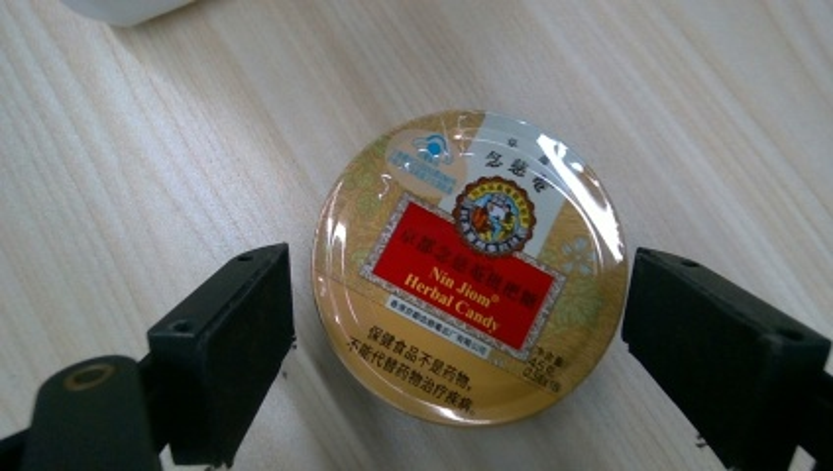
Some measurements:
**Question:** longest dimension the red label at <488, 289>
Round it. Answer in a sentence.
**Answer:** Along its longest axis, the red label at <488, 289> measures 4cm.

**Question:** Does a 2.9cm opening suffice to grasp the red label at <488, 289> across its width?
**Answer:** yes

